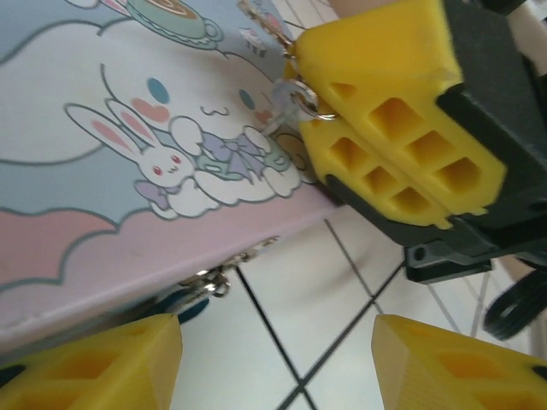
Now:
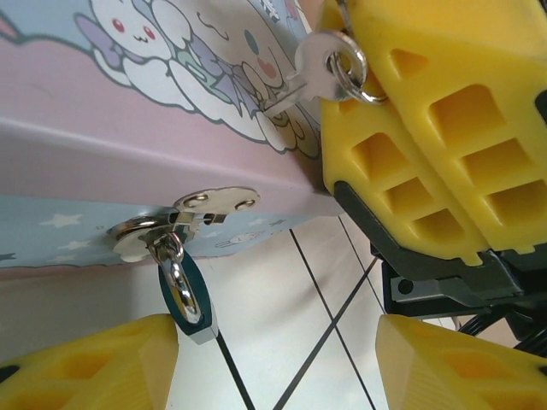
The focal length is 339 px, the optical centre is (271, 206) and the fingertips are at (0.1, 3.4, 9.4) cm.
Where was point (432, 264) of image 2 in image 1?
[416, 231]
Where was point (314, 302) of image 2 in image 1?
[351, 283]
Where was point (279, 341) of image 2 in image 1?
[314, 314]
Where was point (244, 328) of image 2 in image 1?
[283, 303]
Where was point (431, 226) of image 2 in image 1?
[404, 201]
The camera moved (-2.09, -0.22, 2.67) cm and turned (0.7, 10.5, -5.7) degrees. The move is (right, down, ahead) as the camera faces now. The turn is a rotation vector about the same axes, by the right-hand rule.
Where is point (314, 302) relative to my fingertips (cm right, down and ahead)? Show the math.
Same point in image 1: (351, 283)
Lens distortion: small
With the camera's turn undone = (351, 283) rotated by (-0.7, -10.5, 5.7) degrees = (280, 290)
Disparity in x = 280 - 314 = -34 px
Pixels from centre = 280 - 271 = 9 px
Depth = (focal length · move right - pixels from centre · move ahead) / disparity = (339 · (-2.09) - 9 · 2.67) / (-34) = (-708.51 - 24.03) / (-34) = -732.54 / (-34) = 21.5 cm
Right of the camera = (x - centre x) · depth / focal length = (314 - 271) · 21.5 / 339 = 2.7 cm
Down from the camera = (y - centre y) · depth / focal length = (302 - 206) · 21.5 / 339 = 6.1 cm
From the fingertips = (right, down, depth) - fingertips = (2.7, 6.1, 21.5) - (0.1, 3.4, 9.4) = (2.6, 2.7, 12.1) cm
Between the fingers? no
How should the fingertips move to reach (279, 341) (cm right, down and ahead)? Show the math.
Same point in image 1: (314, 314)
Lens distortion: small
With the camera's turn undone = (314, 314) rotated by (-0.7, -10.5, 5.7) degrees = (241, 319)
Disparity in x = 241 - 279 = -38 px
Pixels from centre = 241 - 271 = -30 px
Depth = (focal length · move right - pixels from centre · move ahead) / disparity = (339 · (-2.09) - (-30) · 2.67) / (-38) = (-708.51 - (-80.1)) / (-38) = -628.41 / (-38) = 16.5 cm
Right of the camera = (x - centre x) · depth / focal length = (279 - 271) · 16.5 / 339 = 0.4 cm
Down from the camera = (y - centre y) · depth / focal length = (341 - 206) · 16.5 / 339 = 6.6 cm
From the fingertips = (right, down, depth) - fingertips = (0.4, 6.6, 16.5) - (0.1, 3.4, 9.4) = (0.3, 3.2, 7.1) cm
Between the fingers? no
